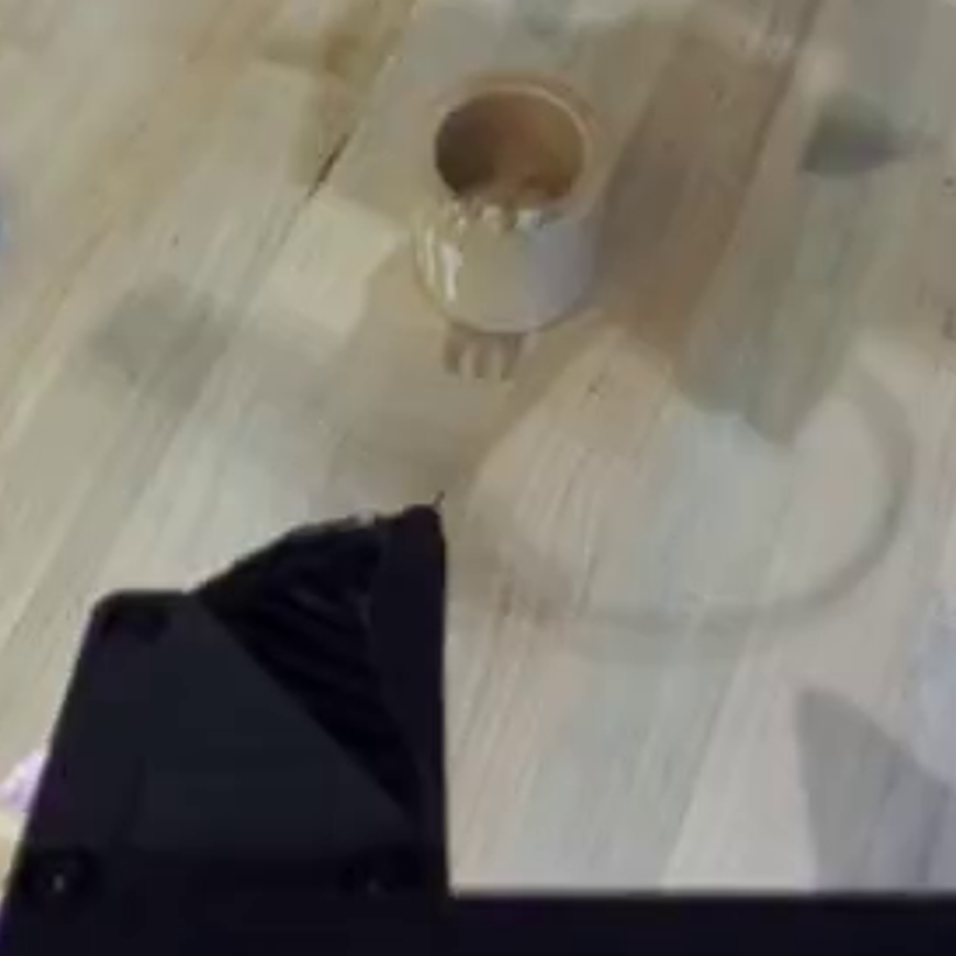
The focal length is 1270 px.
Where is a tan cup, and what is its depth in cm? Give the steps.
Position in the image: (509, 229)
Edges: (504, 331), (513, 76)
Size in pixels = sqrt((513 - 504)^2 + (331 - 76)^2) = 255 px
Physical size: about 7.6 cm
Depth = focal length * physical size / size in pixels = 1270 * 7.6 / 255 = 37.9 cm
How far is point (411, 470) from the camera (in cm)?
38.9
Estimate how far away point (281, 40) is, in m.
0.46
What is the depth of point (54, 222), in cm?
42.9
